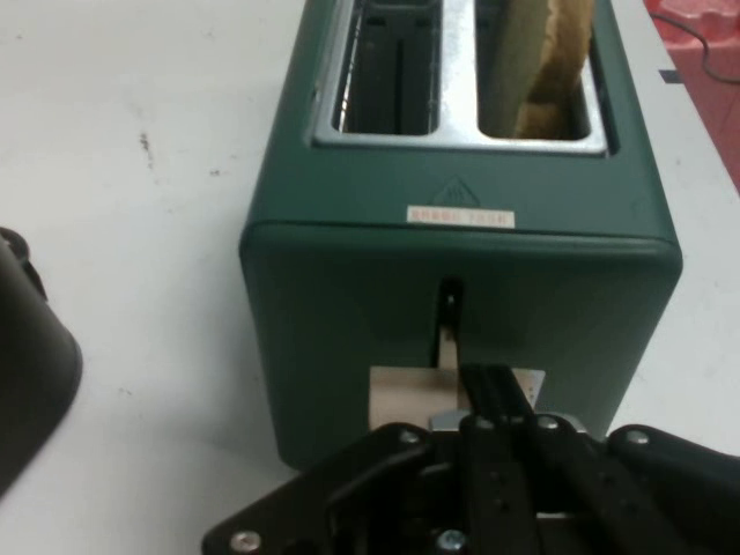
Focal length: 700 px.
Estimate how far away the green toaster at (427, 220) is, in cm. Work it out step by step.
Physical span ≈ 12.3 cm
Edges: (241, 241), (663, 195)
Span in the image = √((663 − 241)² + (241 − 195)²) = 424 px
Depth = focal length × physical span / span in the image = 700 × 12.3 / 424 = 20.3 cm
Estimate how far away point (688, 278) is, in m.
0.382
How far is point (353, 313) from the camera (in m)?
0.214
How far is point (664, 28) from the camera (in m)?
0.952
